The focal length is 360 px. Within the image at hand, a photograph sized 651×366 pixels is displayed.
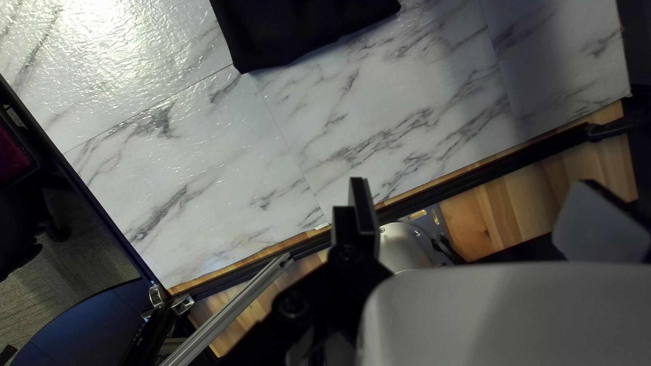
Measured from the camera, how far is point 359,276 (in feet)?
0.32

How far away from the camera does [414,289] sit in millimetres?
75

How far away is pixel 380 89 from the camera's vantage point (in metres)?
0.49

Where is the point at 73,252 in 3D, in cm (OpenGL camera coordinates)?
(-110.3, -30.6, -162.8)

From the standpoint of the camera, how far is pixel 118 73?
0.49 meters

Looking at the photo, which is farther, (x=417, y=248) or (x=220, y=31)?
(x=417, y=248)

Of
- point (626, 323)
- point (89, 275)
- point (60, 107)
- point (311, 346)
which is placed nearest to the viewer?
point (626, 323)

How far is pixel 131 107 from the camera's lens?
50.3 centimetres

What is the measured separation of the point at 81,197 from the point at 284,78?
37.1 centimetres

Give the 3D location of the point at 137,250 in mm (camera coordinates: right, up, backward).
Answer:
(-292, -108, -588)

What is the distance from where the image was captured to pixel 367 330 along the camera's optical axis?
0.236 feet

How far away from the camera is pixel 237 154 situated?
0.53 m

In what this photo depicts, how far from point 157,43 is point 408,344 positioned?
51.4 centimetres

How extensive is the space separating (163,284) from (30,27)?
1.376ft

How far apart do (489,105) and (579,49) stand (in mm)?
129

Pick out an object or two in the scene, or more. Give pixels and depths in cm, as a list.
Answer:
- shirt (298, 30): 44.3 cm

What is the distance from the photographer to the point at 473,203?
56.0 cm

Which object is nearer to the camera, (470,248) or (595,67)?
(595,67)
